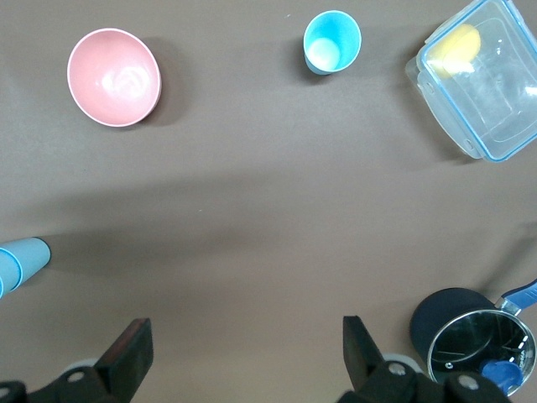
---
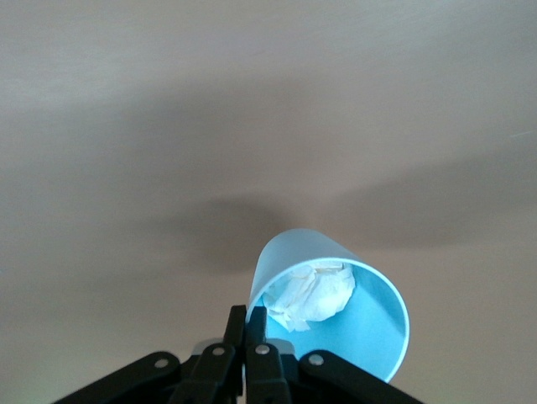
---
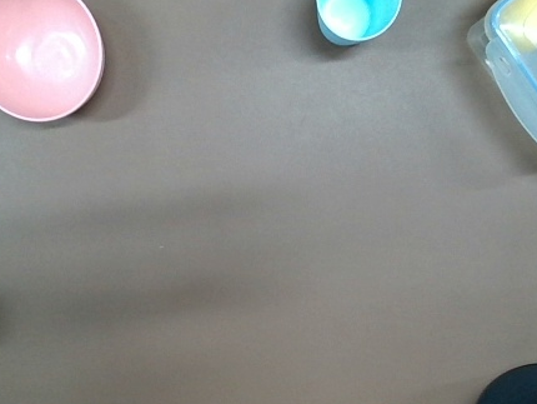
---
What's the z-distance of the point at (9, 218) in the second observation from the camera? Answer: About 302 mm.
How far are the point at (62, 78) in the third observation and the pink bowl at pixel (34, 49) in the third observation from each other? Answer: About 39 mm.
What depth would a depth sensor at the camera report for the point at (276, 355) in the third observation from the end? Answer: 610 mm.
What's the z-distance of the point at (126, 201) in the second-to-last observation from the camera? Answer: The point at (126, 201) in the second-to-last observation sits about 287 mm away.
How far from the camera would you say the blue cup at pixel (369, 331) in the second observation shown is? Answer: It's about 179 mm away.
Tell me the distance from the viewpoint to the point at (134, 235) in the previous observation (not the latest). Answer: The camera is 301 mm from the point at (134, 235) in the previous observation (not the latest).
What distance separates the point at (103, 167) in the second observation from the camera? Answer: Approximately 276 mm.
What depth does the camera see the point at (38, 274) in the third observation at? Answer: Roughly 557 mm from the viewpoint.
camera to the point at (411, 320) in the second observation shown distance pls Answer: I'd say 319 mm.
